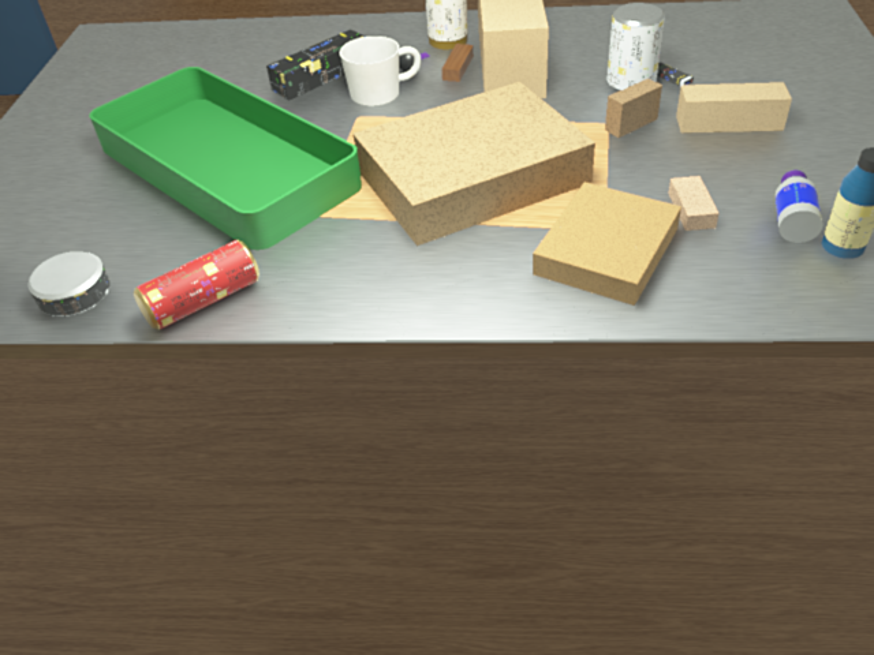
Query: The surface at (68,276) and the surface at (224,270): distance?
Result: approx. 0.189 meters
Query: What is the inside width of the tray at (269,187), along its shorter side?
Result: approx. 0.181 meters
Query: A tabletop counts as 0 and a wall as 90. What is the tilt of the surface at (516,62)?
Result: approx. 90°
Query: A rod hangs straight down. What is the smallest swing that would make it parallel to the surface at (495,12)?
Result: approx. 90°
